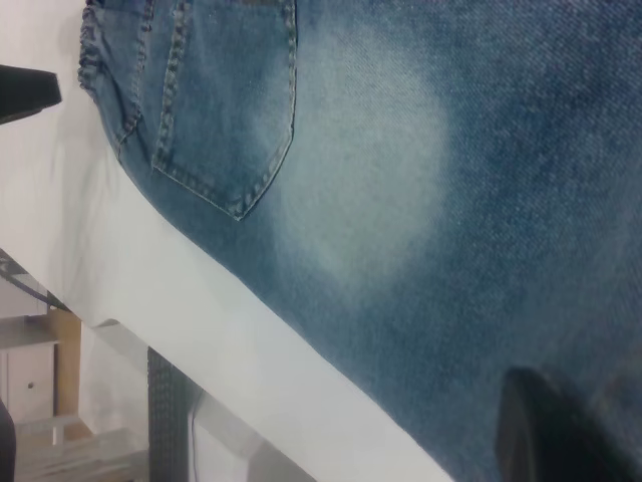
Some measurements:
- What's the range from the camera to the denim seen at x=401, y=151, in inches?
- Its depth is about 9.5 inches.
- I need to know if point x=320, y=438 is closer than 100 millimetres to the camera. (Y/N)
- N
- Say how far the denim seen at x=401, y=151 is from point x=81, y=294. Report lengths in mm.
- About 388 millimetres, straight-line.
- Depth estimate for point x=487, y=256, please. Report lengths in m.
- Close to 0.218 metres.
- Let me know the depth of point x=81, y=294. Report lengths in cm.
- Roughly 53.6 centimetres.
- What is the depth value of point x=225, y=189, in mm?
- It's roughly 335 millimetres from the lens.
